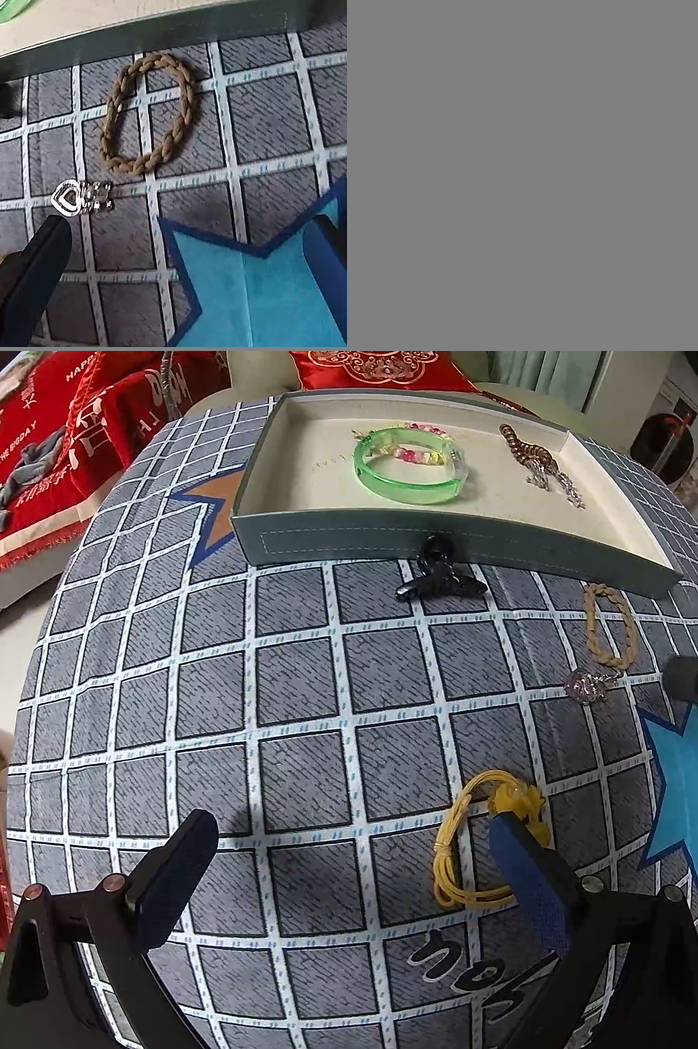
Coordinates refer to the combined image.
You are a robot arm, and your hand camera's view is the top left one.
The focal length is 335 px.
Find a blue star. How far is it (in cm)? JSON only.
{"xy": [258, 320], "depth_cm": 13.3}
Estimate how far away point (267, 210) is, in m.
0.14
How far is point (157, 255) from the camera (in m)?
0.15
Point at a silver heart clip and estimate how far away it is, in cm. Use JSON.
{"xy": [81, 196], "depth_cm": 16.5}
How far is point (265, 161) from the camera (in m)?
0.14
